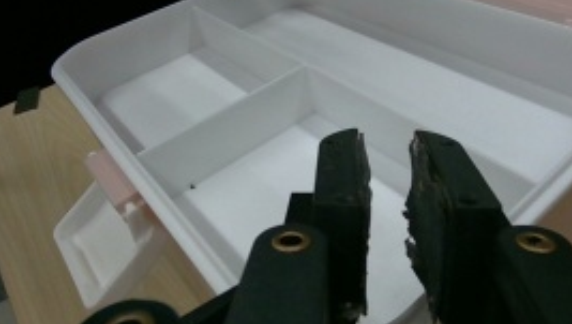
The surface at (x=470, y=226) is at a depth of 7.1 cm.
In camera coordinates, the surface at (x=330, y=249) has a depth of 7.6 cm.
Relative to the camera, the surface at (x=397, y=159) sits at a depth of 16.7 cm.
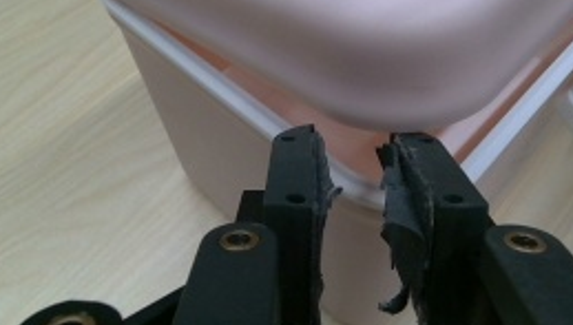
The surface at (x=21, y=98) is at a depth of 32.8 cm.
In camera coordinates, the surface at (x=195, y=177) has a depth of 25.8 cm.
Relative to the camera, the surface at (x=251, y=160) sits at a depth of 17.1 cm.
